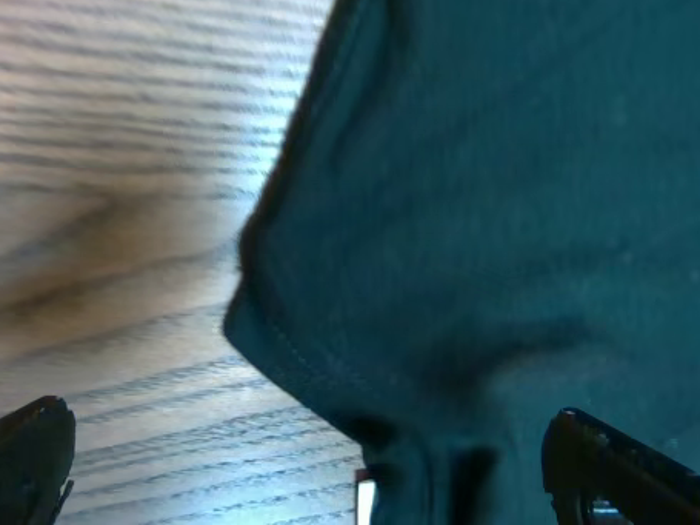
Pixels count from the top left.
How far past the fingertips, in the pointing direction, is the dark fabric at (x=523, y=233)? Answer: 0.067 m.
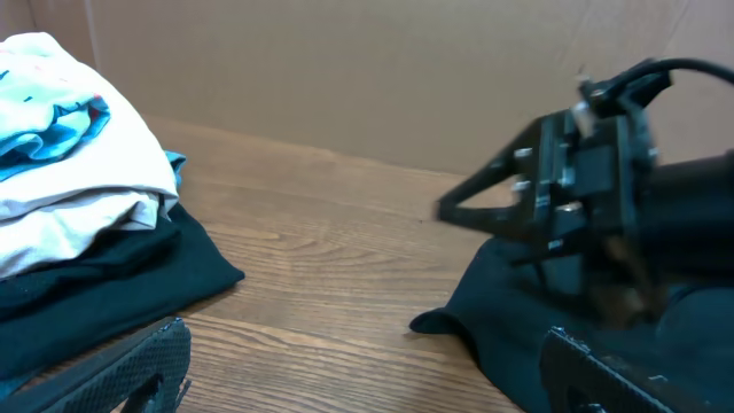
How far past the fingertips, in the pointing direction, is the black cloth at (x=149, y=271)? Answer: 0.158 m.
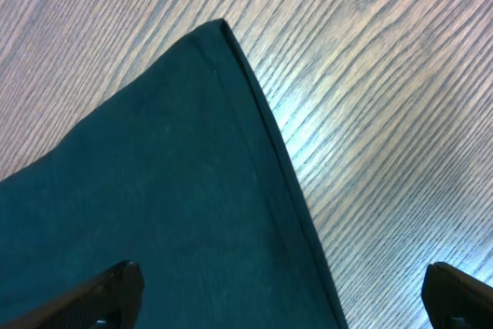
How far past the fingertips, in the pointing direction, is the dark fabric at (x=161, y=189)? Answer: 0.122 m.
